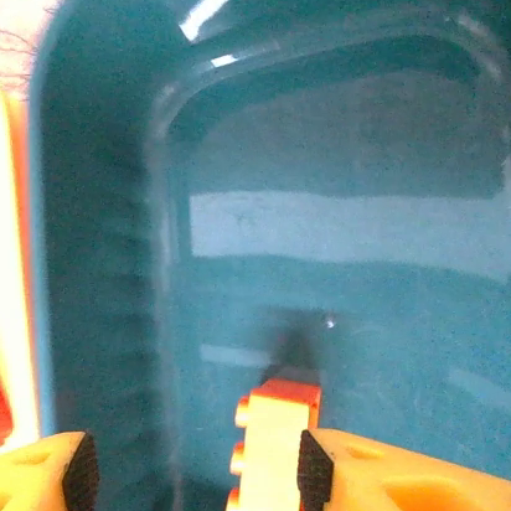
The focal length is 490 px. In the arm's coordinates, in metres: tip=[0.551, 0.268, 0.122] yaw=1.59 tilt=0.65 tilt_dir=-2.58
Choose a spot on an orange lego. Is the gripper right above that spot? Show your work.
Orange lego: at (273, 474)
Where the gripper would land: (271, 399)
Offset right in the picture ≈ 0.000 m
Offset up in the picture ≈ -0.024 m
Picture right, in the arm's axes = (cos(yaw), sin(yaw)) = (cos(1.59), sin(1.59)) = (-0.019, 1.000)
Picture up, in the arm's axes = (-sin(yaw), cos(yaw)) = (-1.000, -0.019)
Move = offset right * picture right + offset up * picture up = 0.000 * (-0.019, 1.000) + (-0.024) * (-1.000, -0.019) = (0.024, 0.000) m
New position = tip + move = (0.551, 0.268) + (0.024, 0.000) = (0.575, 0.268) m
Distance to move = sqrt(0.024^2 + 0.000^2) = 0.024 m
Lined up (within 0.02 m)? 0.024 >= 0.02, so no
